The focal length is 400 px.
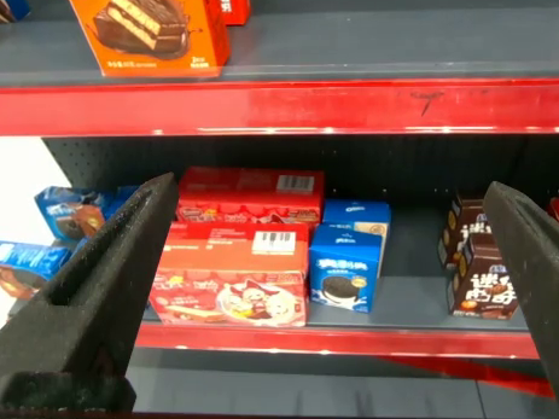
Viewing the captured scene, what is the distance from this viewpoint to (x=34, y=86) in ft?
1.10

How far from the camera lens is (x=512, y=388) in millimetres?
866

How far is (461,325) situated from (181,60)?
52.1 cm

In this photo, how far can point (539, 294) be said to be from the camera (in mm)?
96

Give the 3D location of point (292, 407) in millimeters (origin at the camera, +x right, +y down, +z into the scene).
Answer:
(29, 441, 873)

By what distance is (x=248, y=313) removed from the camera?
0.57 m

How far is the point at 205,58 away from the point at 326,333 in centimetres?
43.2

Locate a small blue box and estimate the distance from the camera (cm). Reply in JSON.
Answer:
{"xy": [344, 263], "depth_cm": 53.3}

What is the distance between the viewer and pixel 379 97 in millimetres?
301

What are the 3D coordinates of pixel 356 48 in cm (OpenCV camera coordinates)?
(6.4, -13.4, 32.8)

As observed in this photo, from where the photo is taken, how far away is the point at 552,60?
0.29 m

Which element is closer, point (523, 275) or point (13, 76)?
point (523, 275)

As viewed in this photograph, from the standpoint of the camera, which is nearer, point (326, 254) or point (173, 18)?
point (173, 18)

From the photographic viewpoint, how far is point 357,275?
0.55 meters

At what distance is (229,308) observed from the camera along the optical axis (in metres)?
0.56

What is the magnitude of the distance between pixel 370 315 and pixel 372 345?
0.05 meters

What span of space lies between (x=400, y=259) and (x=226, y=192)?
30.7 centimetres

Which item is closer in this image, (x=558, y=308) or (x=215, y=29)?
(x=558, y=308)
